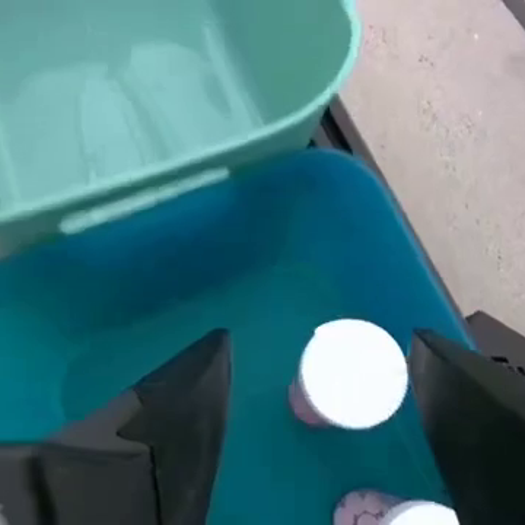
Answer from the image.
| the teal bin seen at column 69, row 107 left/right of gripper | Left |
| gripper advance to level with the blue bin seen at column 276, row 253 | 2.9in |
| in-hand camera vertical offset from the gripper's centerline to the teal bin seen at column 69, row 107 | Up 1.9in |
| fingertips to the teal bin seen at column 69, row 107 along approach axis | 4.8in |
